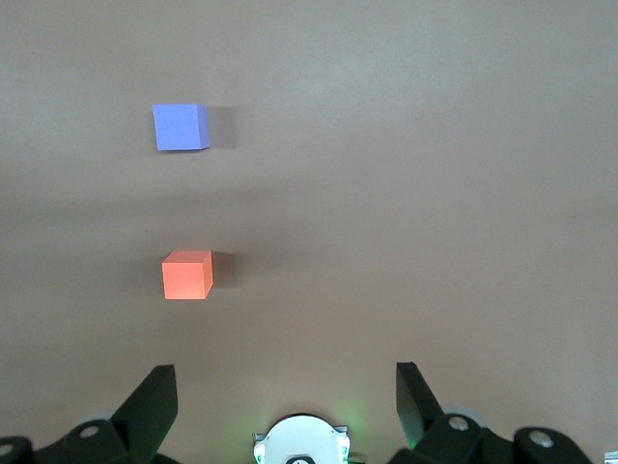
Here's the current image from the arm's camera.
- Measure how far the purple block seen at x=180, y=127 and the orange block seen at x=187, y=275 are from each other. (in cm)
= 21.6
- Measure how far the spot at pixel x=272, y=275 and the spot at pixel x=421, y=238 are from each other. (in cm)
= 26.0
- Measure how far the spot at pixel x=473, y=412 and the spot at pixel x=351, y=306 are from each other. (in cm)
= 34.6
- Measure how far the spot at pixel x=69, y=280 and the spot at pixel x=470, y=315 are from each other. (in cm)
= 70.5
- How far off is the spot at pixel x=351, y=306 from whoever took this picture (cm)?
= 66.2
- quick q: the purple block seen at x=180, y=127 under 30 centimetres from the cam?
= No
